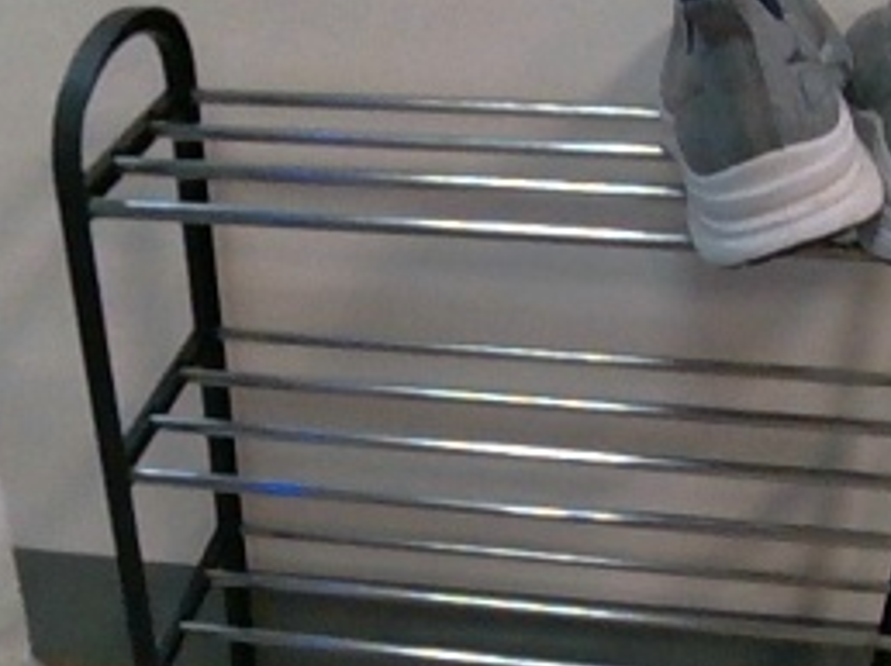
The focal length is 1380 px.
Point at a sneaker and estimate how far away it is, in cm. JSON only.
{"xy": [775, 167], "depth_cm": 54.7}
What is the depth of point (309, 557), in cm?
100.1
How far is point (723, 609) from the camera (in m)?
0.972
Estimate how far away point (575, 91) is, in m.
0.773
